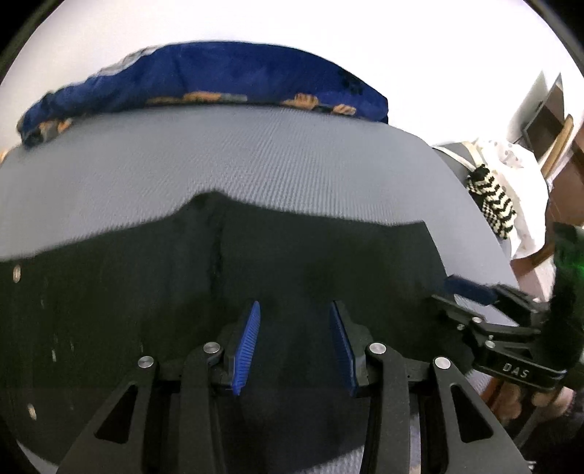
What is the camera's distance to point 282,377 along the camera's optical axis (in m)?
0.143

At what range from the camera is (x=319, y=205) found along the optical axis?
0.805 ft

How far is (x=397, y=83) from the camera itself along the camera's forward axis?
45.2 cm

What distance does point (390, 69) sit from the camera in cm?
41.0

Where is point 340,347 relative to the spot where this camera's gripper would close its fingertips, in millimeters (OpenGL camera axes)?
(21, -8, 44)

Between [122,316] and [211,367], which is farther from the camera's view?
[122,316]

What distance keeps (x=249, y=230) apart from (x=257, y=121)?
213 mm

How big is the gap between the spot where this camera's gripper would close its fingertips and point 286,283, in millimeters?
53

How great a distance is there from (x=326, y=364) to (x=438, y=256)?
8.69 inches

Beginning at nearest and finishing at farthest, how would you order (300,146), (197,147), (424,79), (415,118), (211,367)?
(211,367)
(197,147)
(300,146)
(424,79)
(415,118)

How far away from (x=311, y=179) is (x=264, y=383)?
225mm

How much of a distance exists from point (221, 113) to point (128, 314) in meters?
0.314

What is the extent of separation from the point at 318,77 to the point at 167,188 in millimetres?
334

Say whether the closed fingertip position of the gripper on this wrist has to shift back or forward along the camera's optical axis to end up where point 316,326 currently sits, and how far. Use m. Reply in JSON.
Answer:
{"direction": "forward", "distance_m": 0.040}

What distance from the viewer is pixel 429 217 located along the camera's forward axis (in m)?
0.313

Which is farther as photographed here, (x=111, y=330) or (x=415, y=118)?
(x=415, y=118)

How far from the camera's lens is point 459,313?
0.419ft

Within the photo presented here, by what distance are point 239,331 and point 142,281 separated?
0.110m

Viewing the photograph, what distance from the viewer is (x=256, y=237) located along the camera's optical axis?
7.73 inches

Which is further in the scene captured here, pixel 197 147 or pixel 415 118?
pixel 415 118

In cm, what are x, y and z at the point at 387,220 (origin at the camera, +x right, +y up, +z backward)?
(12.2, 3.3, -27.0)

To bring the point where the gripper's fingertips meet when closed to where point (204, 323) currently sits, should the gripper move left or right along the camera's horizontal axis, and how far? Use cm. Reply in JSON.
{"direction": "left", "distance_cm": 6.2}

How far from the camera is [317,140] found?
0.325m

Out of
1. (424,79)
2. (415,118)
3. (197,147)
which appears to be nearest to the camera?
(197,147)

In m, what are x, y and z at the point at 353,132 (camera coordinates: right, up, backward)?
(0.118, 0.222, -0.386)

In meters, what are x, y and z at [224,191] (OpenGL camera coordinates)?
(-0.069, 0.056, -0.217)

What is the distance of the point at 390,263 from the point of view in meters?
0.229
